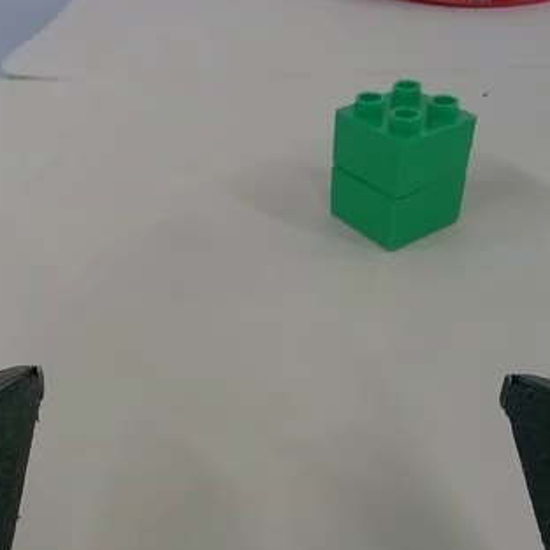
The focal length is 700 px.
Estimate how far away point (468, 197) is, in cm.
23.0
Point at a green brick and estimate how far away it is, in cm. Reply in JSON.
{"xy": [399, 139], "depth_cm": 20.0}
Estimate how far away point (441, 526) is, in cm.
13.3
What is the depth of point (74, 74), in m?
0.36
